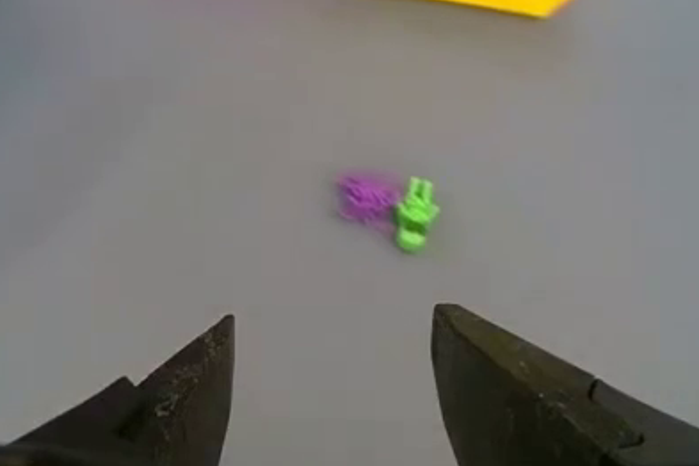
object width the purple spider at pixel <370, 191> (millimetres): 27
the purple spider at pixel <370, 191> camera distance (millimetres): 267
